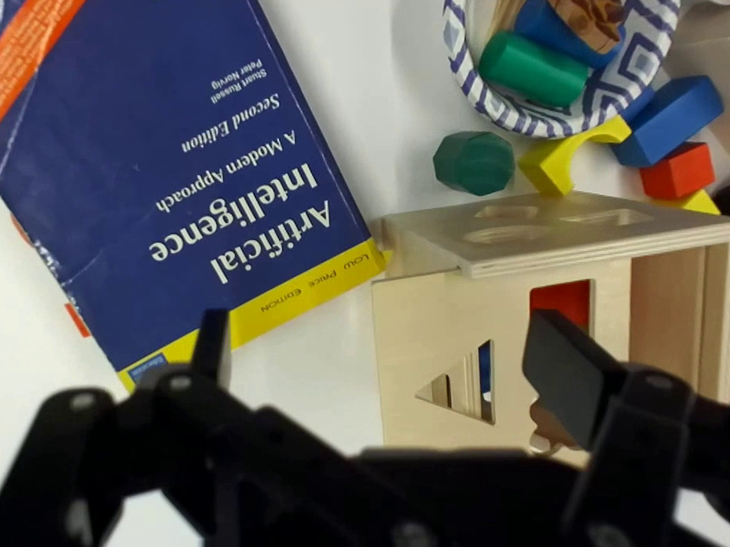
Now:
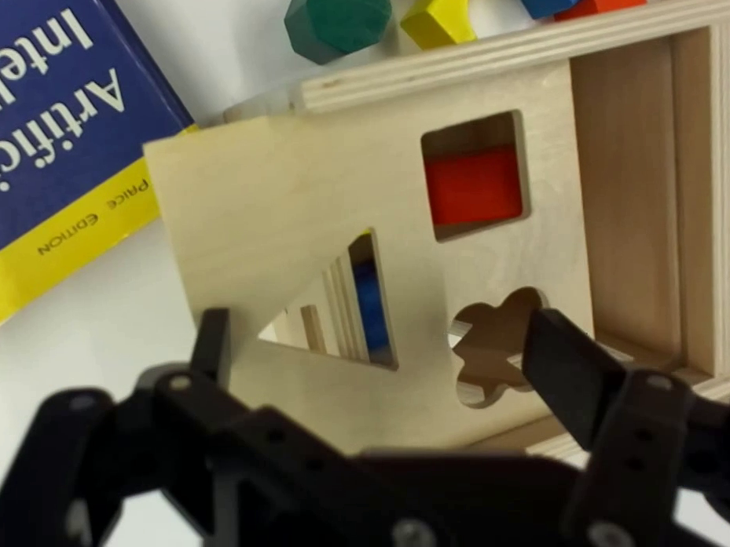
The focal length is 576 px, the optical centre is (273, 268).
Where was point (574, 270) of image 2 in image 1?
hidden
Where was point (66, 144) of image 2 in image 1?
[290, 245]
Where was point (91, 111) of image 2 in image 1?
[308, 226]
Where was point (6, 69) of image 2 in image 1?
[262, 197]
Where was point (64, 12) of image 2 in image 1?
[303, 165]
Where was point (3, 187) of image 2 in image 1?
[247, 267]
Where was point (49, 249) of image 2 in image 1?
[268, 308]
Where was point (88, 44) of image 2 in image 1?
[314, 185]
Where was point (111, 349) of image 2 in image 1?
[280, 370]
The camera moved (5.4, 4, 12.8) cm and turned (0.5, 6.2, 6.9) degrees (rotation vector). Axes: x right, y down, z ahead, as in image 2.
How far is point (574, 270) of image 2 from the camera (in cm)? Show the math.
Same point in image 1: hidden, so can't triangulate
Estimated depth ~ 19.9 cm
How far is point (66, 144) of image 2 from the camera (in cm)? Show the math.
Same point in image 1: (290, 245)
Lens distortion: small
Without the rotation = (290, 245) rotated by (-0.5, -6.2, -6.9) degrees = (225, 252)
Parallax in x = 225 - 66 = 159 px
Pixels from centre = 225 - 273 = -48 px
Depth = (focal length * move right - pixels from centre * move ahead) / parallax = (576 * 5.4 - (-48) * 12.8) / 159 = (3110.4 - (-614.4)) / 159 = 3724.8 / 159 = 23.4 cm
